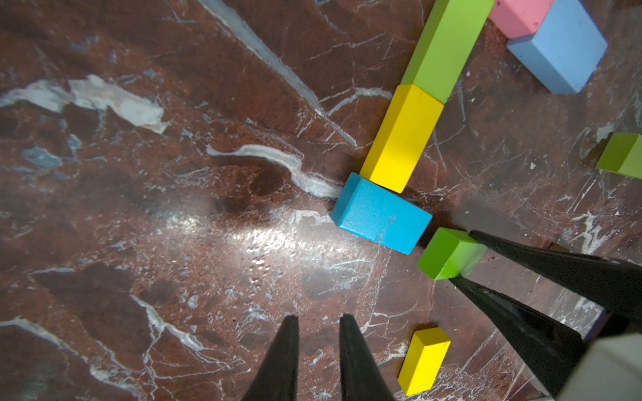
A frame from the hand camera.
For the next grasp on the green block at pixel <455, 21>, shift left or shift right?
right
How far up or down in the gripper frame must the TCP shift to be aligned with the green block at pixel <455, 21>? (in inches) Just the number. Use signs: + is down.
-4.4
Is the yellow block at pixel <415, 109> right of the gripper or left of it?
right
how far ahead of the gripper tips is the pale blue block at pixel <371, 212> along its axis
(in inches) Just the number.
2.0
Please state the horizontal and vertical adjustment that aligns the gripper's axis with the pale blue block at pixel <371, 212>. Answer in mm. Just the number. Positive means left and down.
(-30, -24)
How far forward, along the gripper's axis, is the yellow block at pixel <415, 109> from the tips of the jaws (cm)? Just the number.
6.3
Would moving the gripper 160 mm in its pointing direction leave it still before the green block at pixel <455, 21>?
No
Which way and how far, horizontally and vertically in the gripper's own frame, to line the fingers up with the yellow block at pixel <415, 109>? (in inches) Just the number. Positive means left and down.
(-2.0, -2.9)
